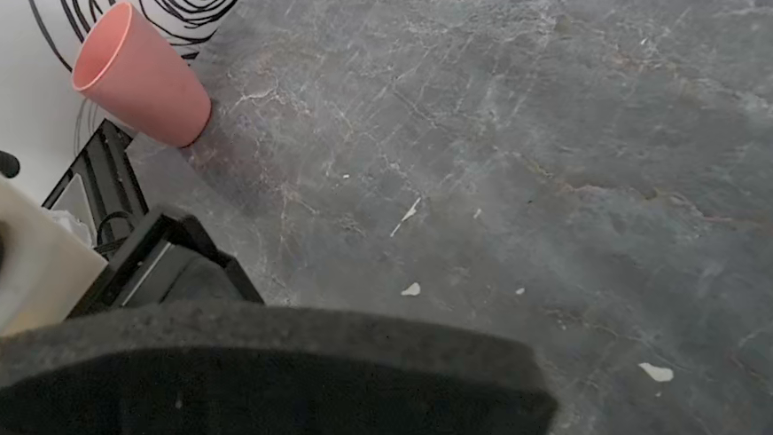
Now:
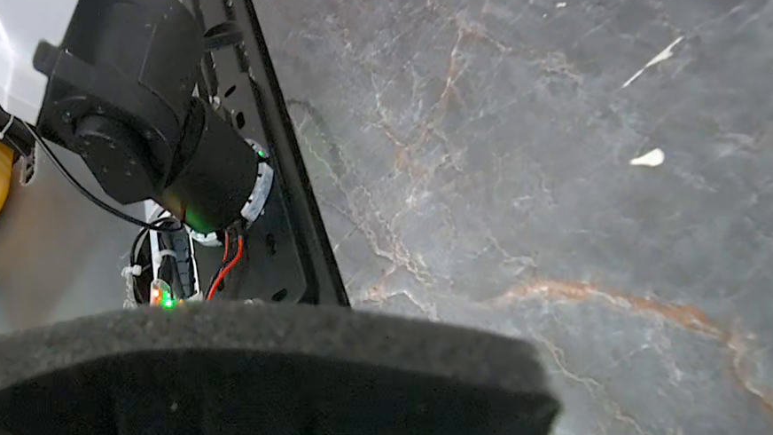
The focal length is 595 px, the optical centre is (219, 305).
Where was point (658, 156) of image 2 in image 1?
[416, 288]
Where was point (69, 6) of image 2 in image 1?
out of view
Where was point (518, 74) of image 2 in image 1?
[325, 231]
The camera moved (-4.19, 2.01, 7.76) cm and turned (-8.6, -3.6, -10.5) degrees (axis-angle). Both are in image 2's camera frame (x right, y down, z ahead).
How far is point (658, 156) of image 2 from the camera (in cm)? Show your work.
In image 1: (416, 288)
Lens distortion: small, but non-square pixels can throw off triangulation
Depth ≈ 23.4 cm
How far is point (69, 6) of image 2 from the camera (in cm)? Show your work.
In image 1: out of view, so can't triangulate
Depth ≈ 27.1 cm
